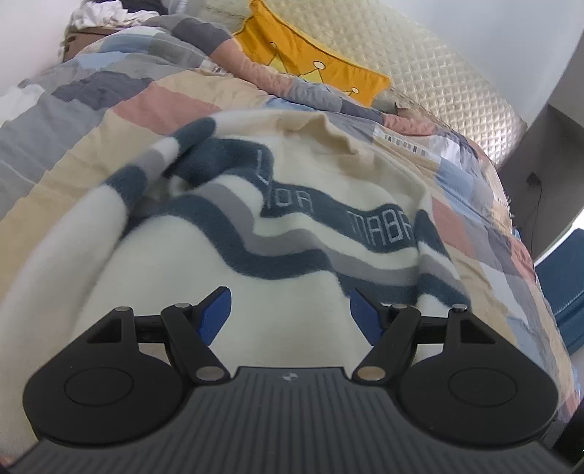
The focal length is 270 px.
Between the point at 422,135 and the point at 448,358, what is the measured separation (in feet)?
3.211

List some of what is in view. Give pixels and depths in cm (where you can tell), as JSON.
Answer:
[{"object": "blue box", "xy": [562, 284]}, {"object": "cream sweater", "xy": [299, 204], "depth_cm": 33.4}, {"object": "yellow cushion", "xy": [310, 55], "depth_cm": 87.9}, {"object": "patchwork quilt", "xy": [153, 106], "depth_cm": 39.6}, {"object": "cream quilted headboard", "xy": [438, 73], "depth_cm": 98.4}]

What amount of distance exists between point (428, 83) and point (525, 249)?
2.743ft

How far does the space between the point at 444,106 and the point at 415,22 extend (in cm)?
43.2

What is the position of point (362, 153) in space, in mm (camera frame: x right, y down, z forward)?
(136, -143, 495)

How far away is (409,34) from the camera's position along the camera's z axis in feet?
2.934

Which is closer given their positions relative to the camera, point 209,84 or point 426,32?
point 209,84

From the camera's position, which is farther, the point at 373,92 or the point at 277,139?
the point at 373,92

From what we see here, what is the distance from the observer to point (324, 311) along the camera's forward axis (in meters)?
0.224

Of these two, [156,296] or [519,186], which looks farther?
[519,186]

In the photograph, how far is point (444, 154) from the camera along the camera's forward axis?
0.864 m

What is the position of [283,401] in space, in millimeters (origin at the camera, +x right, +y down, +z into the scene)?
(-2, 37, 51)

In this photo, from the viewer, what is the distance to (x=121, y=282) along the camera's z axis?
0.154 meters

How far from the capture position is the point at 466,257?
0.523 m

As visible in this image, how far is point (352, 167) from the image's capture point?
1.635 ft

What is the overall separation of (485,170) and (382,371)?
1.226m

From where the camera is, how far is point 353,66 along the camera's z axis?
92.7cm

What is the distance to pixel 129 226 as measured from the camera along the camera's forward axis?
0.190m
